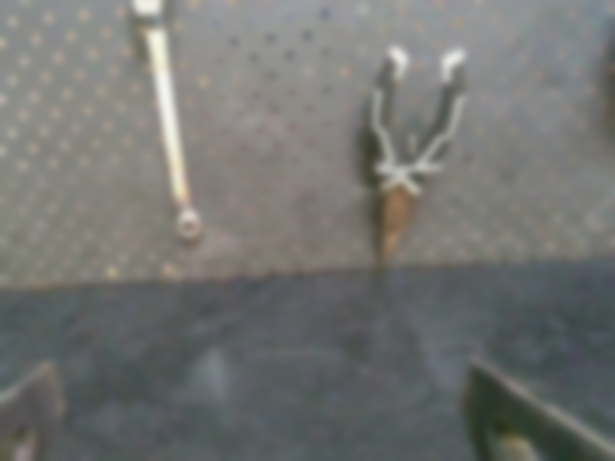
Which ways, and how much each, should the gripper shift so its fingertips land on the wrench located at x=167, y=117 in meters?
left 0.079 metres / up 0.011 metres / forward 0.246 metres
